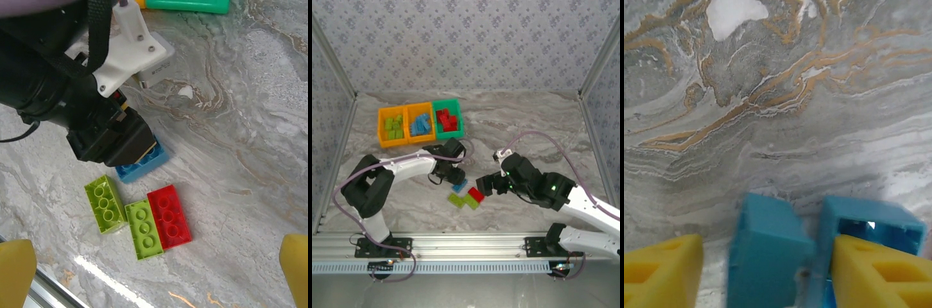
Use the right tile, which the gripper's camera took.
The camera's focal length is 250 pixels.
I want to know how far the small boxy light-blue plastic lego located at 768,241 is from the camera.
7 centimetres.
